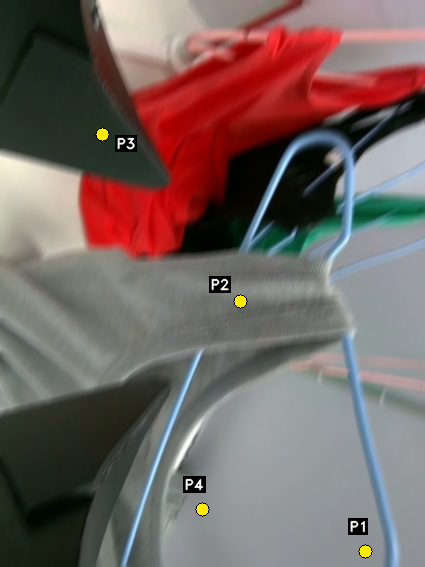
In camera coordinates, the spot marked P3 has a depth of 100 mm.
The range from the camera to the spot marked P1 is 521 mm.
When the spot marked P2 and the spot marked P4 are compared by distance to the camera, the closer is the spot marked P2.
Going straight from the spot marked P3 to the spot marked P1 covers 655 mm.
